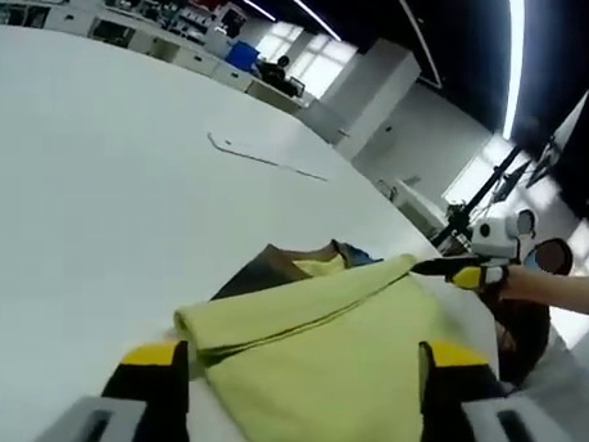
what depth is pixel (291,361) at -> It's roughly 16.1 centimetres from the lens.
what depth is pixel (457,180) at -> It's roughly 400.4 centimetres from the lens.
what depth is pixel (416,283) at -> It's roughly 41.7 centimetres from the lens.
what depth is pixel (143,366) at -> It's roughly 8.0 centimetres from the lens.
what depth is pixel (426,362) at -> It's roughly 8.7 centimetres from the lens.
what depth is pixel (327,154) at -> It's roughly 87.4 centimetres from the lens.
